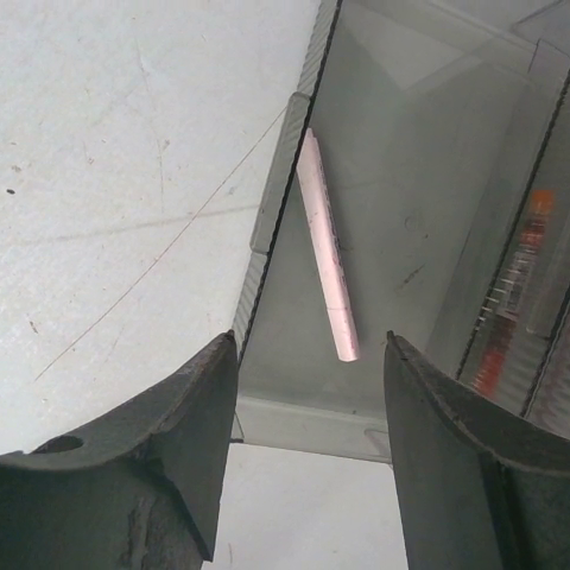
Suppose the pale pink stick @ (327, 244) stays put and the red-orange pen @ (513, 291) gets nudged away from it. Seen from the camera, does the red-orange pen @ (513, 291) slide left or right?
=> Right
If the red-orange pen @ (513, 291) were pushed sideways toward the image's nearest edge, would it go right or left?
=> Right
